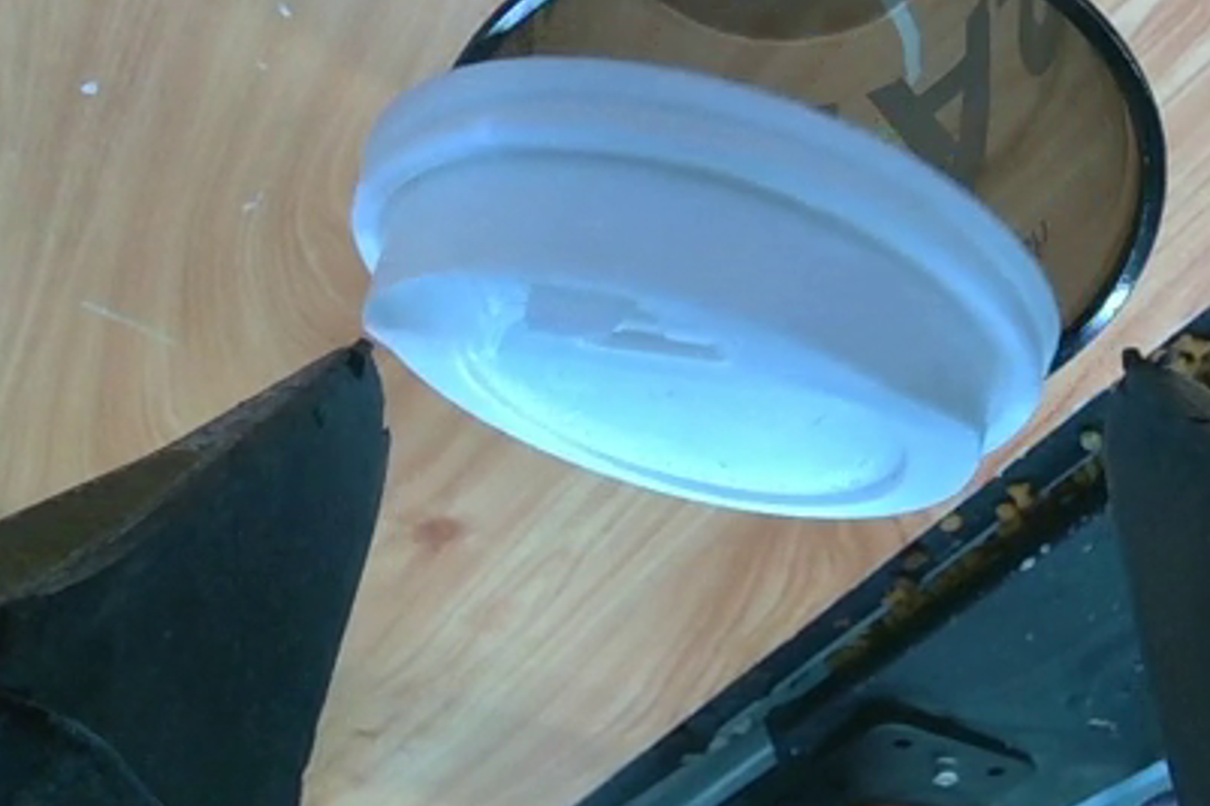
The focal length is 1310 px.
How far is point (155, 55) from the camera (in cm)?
25.6
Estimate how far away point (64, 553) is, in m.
0.086
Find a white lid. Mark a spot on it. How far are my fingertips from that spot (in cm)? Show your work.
Where the fingertips would meet: pixel (744, 371), depth ≈ 14.9 cm
White lid: pixel (692, 282), depth ≈ 12.1 cm
Ahead = object depth - fingertip depth = 12.1 - 14.9 = -2.8 cm
Right of the fingertips ≈ -0.5 cm
Down from the fingertips ≈ -1.1 cm
Total distance = √(ahead² + right² + down²) = √((-2.8)² + (-0.5)² + (-1.1)²) = 3.0 cm
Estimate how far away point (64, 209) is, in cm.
28.4
